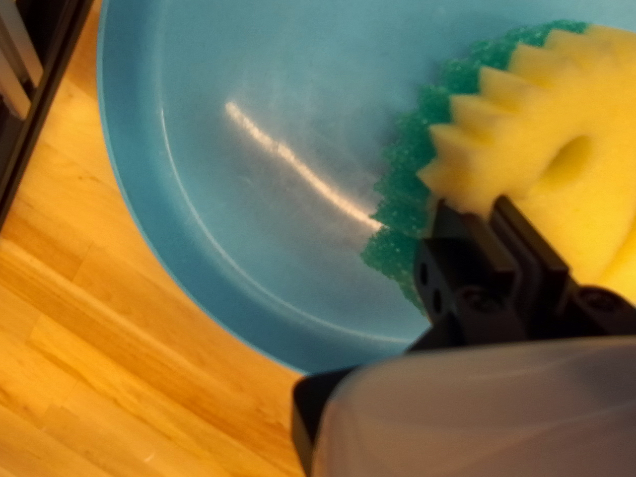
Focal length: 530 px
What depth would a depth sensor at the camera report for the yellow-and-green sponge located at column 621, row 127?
16.2 cm
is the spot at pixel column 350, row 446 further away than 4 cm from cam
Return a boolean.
True
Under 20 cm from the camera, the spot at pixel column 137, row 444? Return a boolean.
False
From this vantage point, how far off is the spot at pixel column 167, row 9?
20.5 cm
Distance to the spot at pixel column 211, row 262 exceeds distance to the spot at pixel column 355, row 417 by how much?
18.2 cm
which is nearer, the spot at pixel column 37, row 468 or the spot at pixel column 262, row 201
The spot at pixel column 262, row 201
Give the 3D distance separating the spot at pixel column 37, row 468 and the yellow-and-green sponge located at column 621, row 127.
42.4 cm
